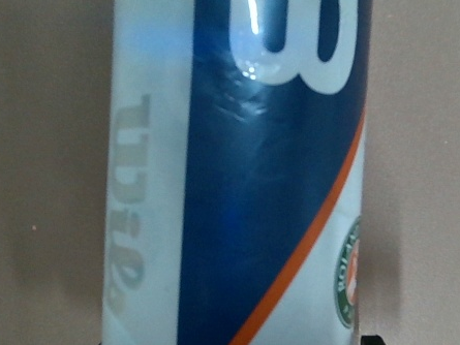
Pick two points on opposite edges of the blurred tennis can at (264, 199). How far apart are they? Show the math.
Actual size ~ 6.5 cm
Endpoints: (106, 191), (361, 204)
Size in the image = sqrt((361 - 106)**2 + (204 - 191)**2) = 255 px
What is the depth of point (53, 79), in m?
0.152
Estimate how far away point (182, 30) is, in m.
0.086
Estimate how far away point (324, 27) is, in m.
0.091
